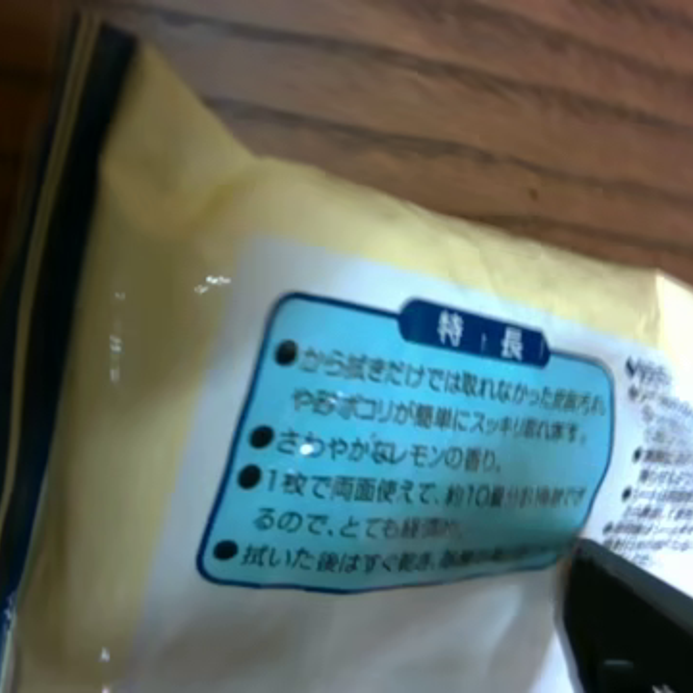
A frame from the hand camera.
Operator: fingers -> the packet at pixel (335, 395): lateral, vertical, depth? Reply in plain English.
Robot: Along the gripper's own axes, the packet at pixel (335, 395) is offset from the fingertips by 0.6 cm to the right, 3.7 cm up and 1.1 cm back.
